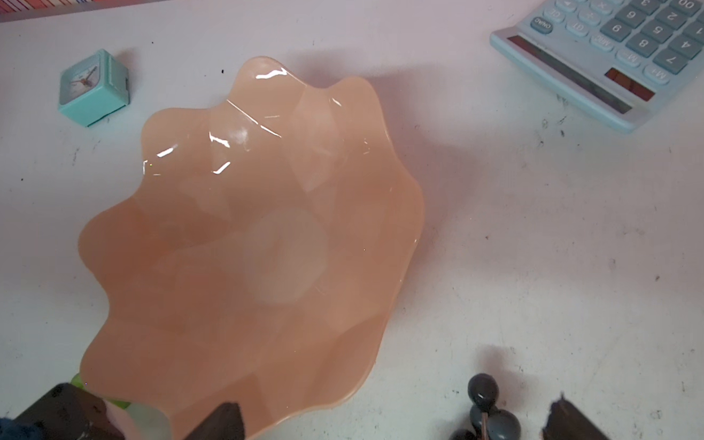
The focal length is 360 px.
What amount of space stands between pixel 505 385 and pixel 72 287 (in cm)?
39.3

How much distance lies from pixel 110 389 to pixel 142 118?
10.97 inches

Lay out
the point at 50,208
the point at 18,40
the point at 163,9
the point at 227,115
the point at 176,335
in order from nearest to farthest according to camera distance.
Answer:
the point at 176,335, the point at 227,115, the point at 50,208, the point at 163,9, the point at 18,40

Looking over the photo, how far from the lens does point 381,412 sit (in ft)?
0.796

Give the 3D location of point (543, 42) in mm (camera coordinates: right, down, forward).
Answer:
(146, -126, 254)

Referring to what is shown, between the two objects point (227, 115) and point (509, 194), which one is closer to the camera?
point (509, 194)

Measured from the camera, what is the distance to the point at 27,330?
0.378 m

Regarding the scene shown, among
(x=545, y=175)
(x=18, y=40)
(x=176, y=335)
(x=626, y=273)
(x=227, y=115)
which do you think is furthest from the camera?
(x=18, y=40)

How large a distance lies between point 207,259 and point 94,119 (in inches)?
9.71

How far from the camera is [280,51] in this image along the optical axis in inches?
15.13

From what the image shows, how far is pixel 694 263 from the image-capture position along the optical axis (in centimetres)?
20.1

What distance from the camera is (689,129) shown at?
22.4 centimetres

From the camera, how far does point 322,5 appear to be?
386mm

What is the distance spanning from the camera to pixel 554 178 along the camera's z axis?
0.812 ft

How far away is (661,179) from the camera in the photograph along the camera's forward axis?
22.2 cm

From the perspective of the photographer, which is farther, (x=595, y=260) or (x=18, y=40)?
(x=18, y=40)

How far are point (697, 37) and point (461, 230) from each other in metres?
0.209

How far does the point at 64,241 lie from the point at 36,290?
4.8cm

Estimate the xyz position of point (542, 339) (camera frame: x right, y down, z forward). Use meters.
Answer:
(0.124, 0.073, 0.220)

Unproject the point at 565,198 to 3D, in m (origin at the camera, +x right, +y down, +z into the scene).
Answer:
(0.153, -0.014, 0.240)

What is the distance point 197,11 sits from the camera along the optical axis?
1.482ft

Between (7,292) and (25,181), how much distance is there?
0.121m
